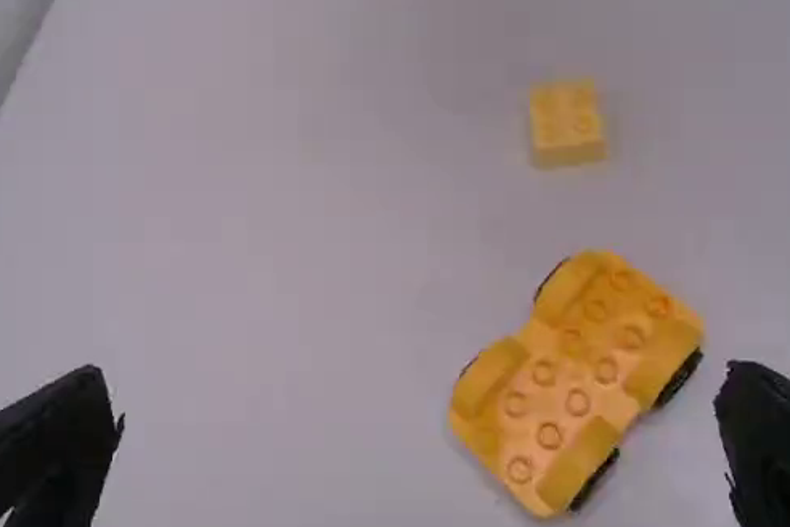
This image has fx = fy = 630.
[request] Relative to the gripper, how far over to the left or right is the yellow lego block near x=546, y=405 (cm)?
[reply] Right 4.6 cm
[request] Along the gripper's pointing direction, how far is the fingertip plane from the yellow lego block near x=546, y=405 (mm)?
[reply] ~94 mm
